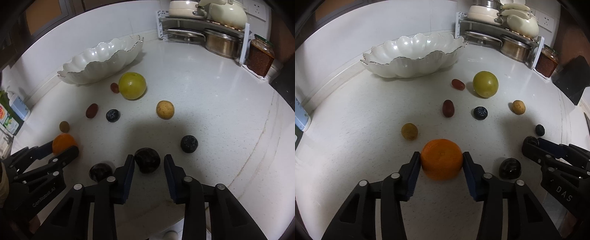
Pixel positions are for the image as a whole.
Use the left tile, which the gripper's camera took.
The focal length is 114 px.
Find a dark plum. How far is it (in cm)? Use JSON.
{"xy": [147, 159], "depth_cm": 11.4}
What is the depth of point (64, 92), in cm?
28.5
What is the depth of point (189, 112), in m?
0.168
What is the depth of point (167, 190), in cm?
11.1
